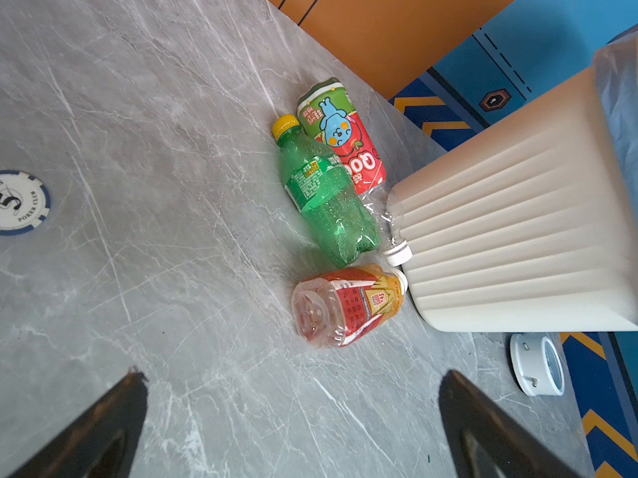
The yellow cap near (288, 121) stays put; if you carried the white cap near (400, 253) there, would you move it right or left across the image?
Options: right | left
left
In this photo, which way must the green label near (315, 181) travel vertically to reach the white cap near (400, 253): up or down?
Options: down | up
down
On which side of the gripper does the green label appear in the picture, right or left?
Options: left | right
right
